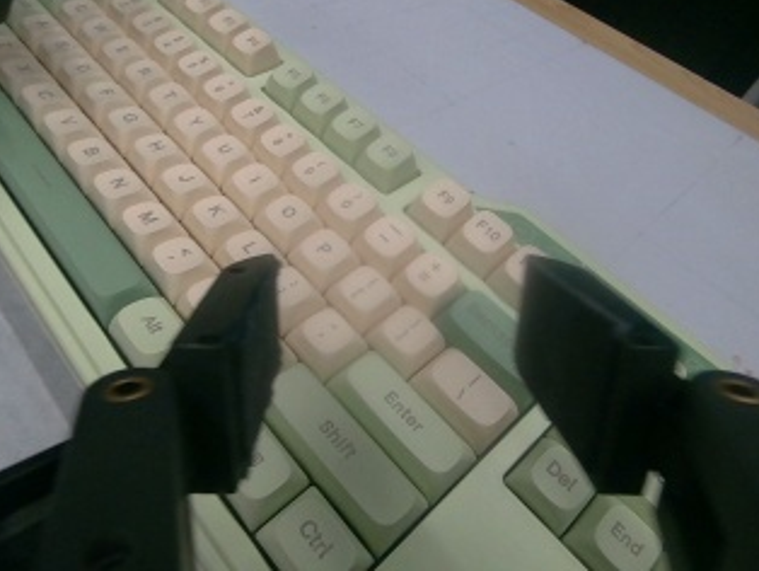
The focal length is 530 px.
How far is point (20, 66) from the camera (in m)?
0.202
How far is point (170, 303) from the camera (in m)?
0.155
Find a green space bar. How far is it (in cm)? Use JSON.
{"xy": [95, 262], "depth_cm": 15.4}
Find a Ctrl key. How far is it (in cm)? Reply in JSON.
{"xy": [305, 538], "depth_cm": 11.7}
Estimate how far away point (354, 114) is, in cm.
20.2
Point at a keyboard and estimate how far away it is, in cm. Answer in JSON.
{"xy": [155, 153], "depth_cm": 18.2}
